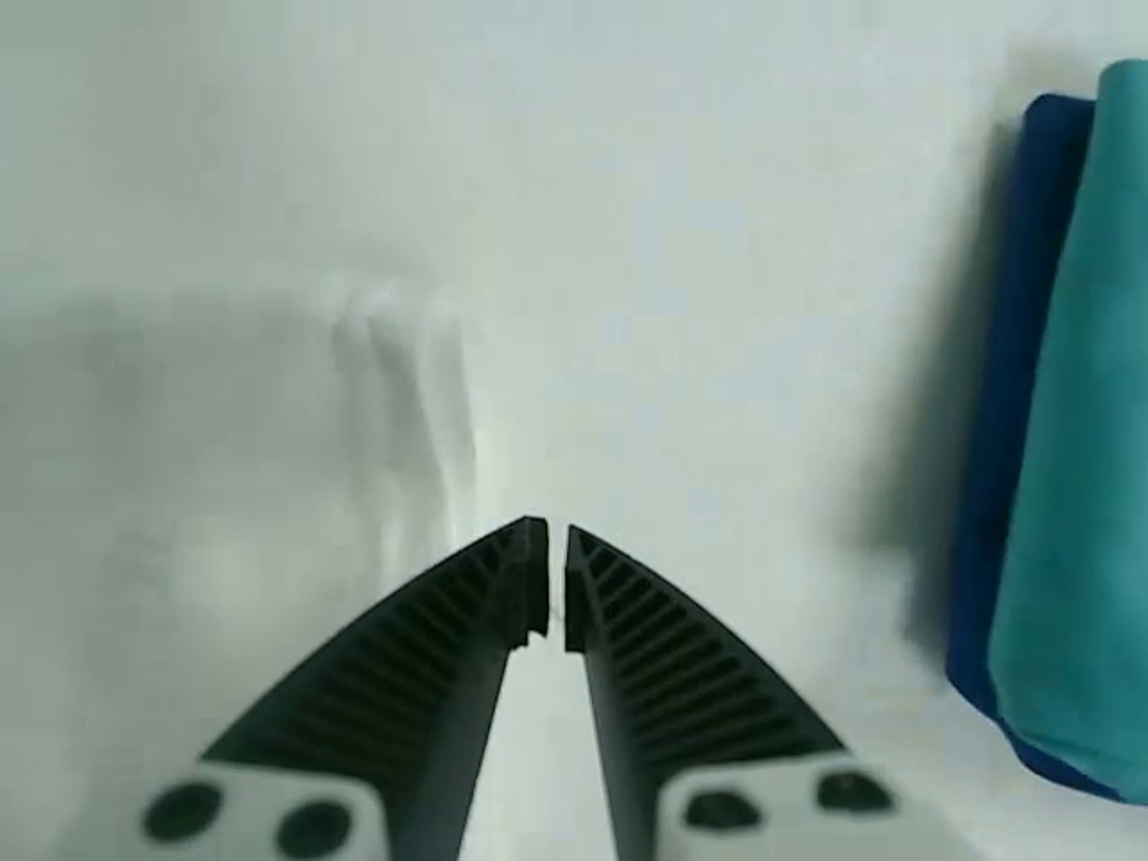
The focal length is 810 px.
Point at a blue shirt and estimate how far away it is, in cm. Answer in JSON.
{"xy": [1008, 397], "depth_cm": 16.8}
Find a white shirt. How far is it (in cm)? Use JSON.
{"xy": [232, 501], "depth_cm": 18.7}
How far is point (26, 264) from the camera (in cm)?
18.5
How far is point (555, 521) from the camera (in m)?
0.185
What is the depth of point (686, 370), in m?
0.182
